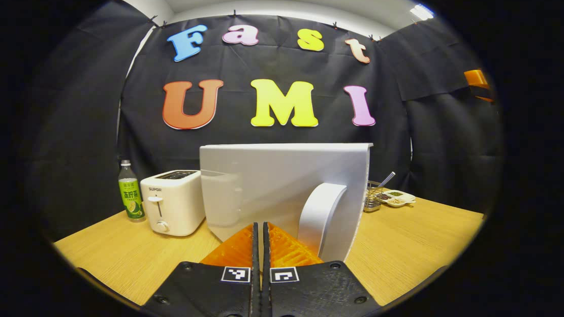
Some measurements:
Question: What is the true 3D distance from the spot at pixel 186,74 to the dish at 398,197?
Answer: 46.3 inches

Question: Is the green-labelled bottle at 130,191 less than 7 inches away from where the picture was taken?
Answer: no

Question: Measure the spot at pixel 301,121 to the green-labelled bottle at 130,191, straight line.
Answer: 30.9 inches

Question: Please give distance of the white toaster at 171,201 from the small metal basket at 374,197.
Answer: 23.9 inches

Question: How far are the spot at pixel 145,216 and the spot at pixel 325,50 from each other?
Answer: 52.6 inches

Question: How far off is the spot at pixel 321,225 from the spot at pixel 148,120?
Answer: 33.8 inches

